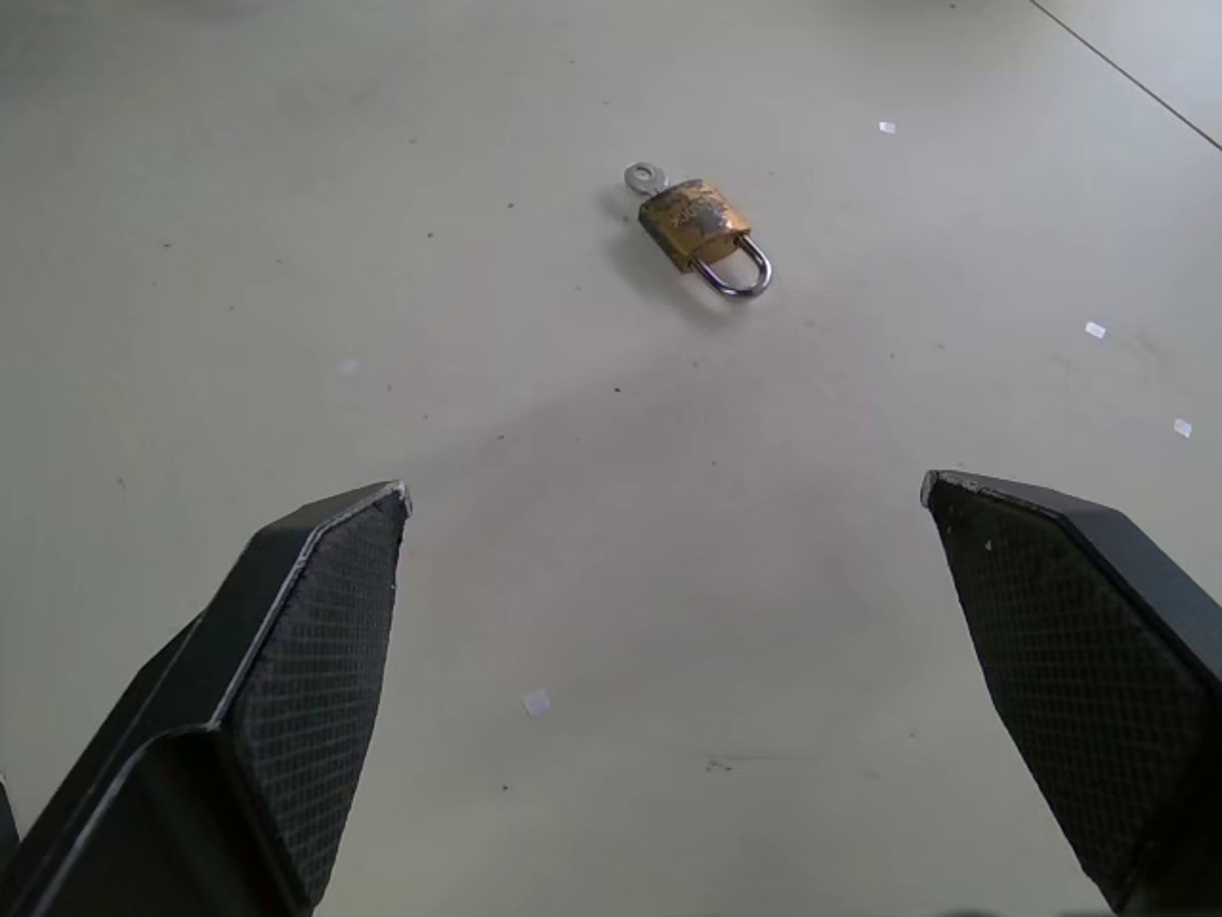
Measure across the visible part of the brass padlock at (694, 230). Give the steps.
True size ≈ 2.3 cm
Edge pixels: (669, 256), (724, 200)
Size in pixels = √((724 − 669)² + (256 − 200)²) = 78 px
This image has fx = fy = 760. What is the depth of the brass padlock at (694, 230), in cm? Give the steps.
Distance = focal length × true size / size in pixels = 760 × 2.3 / 78 = 22.4 cm
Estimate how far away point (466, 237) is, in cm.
21.4
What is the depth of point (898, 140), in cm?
23.7
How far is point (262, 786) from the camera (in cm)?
5.9
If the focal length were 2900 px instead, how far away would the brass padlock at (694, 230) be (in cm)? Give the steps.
Distance = focal length × true size / size in pixels = 2900 × 2.3 / 78 = 85.5 cm
